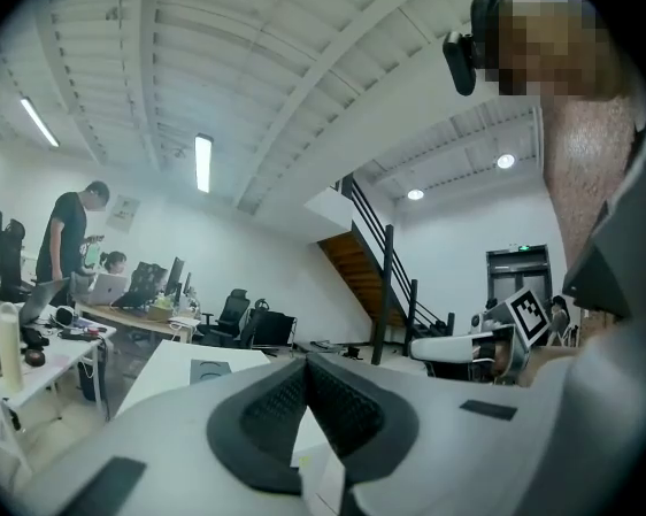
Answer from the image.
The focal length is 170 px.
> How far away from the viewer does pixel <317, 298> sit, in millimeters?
5006
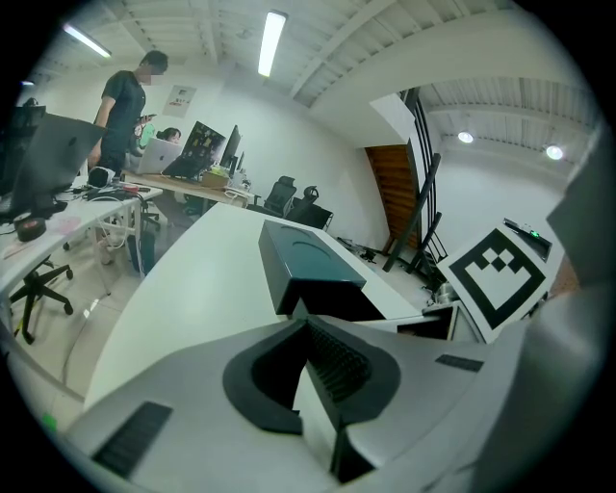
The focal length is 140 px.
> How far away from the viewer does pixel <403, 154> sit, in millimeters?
2903
